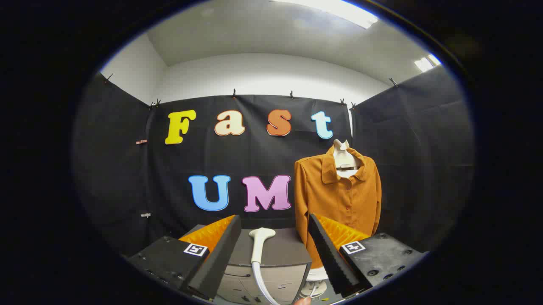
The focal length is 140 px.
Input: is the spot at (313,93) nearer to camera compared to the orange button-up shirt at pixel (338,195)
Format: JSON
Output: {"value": false}
